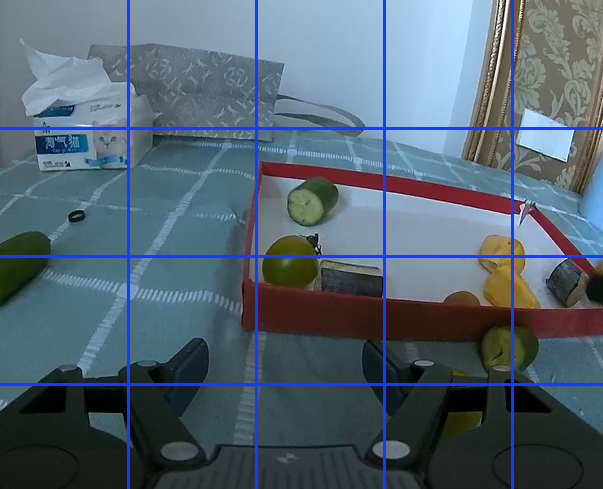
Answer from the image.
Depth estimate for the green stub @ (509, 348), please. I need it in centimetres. 18.0 centimetres.
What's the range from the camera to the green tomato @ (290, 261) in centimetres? 20.9 centimetres.
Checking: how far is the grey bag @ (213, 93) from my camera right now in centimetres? 46.3 centimetres.
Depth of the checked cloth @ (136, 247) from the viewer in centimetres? 24.7 centimetres.
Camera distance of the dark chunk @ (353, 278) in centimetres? 19.2 centimetres.
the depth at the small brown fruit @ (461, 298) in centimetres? 21.0 centimetres.
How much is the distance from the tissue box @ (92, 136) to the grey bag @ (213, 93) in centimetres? 18.8 centimetres.
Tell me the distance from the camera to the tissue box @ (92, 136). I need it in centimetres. 33.8 centimetres.
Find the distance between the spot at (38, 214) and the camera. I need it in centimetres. 26.2 centimetres.
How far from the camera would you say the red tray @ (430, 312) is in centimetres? 19.1 centimetres.
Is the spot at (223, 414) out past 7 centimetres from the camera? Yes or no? Yes.
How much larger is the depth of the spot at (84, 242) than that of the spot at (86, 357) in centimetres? 8.4 centimetres.
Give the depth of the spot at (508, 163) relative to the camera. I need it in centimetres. 72.9 centimetres.
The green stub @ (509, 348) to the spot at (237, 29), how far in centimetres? 76.2 centimetres.
